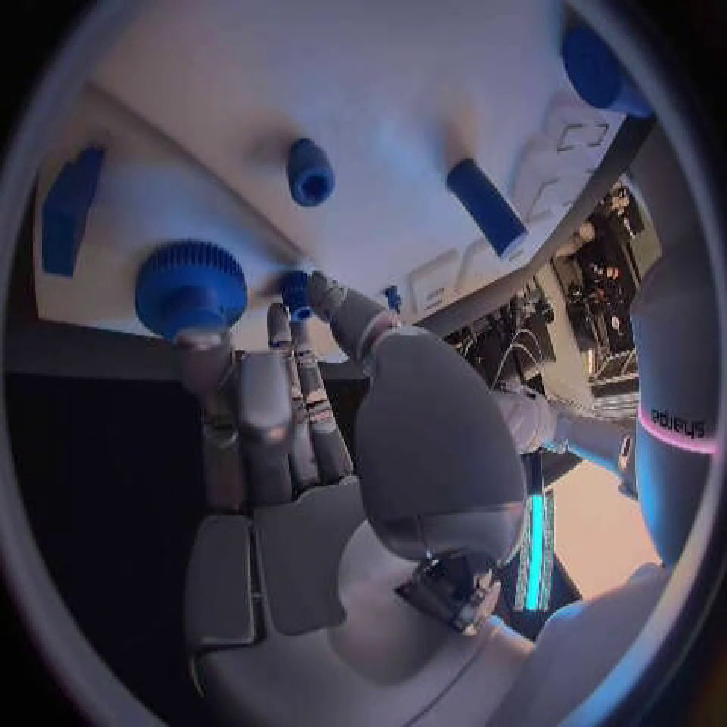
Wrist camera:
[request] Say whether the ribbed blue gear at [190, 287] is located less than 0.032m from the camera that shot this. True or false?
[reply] False.
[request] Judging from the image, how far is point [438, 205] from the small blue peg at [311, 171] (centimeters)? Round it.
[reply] 8cm.
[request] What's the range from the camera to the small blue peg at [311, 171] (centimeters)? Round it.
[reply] 5cm.
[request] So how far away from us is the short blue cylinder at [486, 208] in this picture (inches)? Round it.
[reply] 3in.
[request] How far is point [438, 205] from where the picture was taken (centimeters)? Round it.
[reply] 10cm.
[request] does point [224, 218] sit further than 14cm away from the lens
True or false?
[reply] False.
